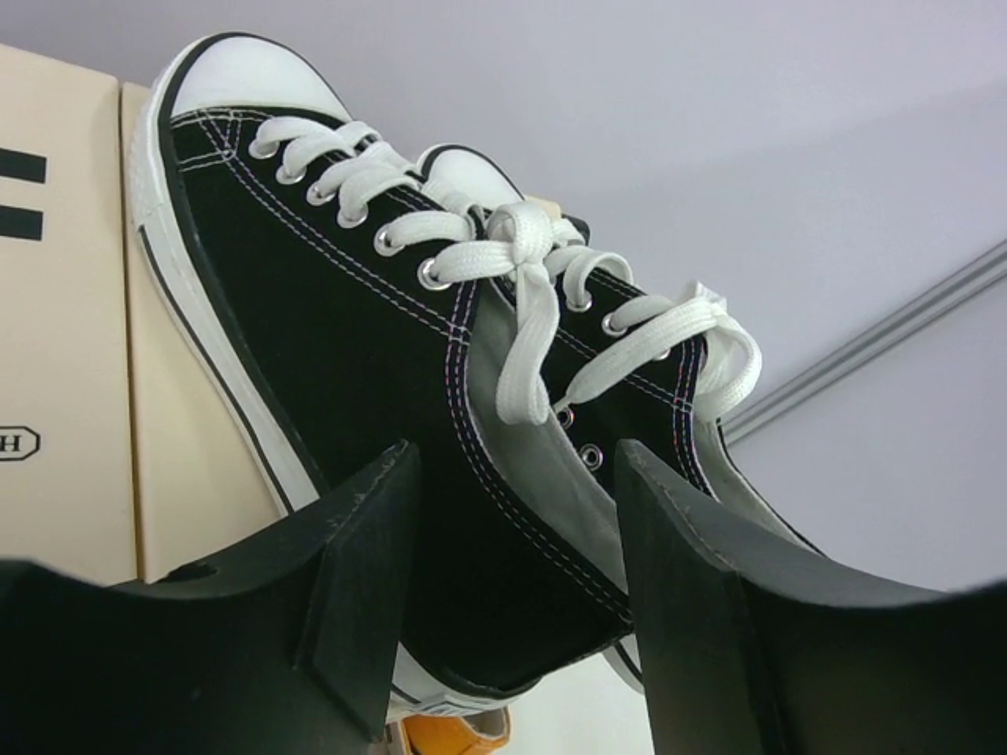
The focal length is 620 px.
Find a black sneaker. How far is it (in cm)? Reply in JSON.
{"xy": [323, 276], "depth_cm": 17.2}
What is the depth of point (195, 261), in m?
0.184
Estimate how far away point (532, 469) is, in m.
0.155
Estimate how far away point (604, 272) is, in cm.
22.0
